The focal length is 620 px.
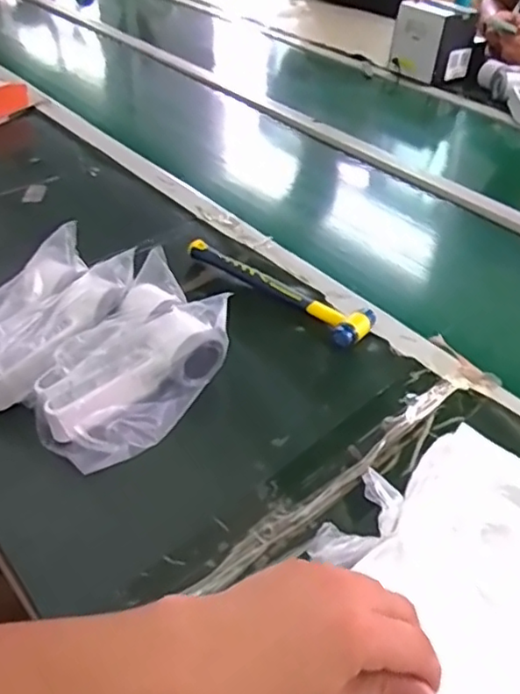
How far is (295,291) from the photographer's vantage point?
704mm

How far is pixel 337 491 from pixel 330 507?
0.017 meters

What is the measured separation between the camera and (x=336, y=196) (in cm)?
232.9

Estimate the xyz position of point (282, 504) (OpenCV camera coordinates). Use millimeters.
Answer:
(19, 126, 520)

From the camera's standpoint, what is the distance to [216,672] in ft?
0.993

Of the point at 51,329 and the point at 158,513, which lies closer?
the point at 158,513

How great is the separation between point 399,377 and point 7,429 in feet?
1.222

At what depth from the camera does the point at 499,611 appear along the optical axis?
1.325 ft

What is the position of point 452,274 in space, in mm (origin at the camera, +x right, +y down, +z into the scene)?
(725, -277, 2304)

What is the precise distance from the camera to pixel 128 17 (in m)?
2.108

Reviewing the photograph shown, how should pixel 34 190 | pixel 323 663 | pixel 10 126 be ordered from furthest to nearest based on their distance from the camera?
pixel 10 126, pixel 34 190, pixel 323 663

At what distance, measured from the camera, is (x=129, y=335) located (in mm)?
585

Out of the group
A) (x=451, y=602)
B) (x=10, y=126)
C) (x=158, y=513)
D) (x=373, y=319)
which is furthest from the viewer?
(x=10, y=126)

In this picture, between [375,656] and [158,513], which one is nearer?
[375,656]

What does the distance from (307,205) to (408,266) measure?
47.8 centimetres

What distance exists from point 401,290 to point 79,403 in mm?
2111

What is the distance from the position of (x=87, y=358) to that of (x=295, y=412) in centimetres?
19.6

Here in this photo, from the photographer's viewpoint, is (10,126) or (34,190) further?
(10,126)

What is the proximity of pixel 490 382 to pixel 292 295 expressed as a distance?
228 millimetres

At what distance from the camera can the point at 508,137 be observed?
119.7 cm

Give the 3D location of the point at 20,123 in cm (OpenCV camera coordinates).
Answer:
(-41.1, -38.6, 105.8)

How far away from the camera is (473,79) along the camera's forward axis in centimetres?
133.7

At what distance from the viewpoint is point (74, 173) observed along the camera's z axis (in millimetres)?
940
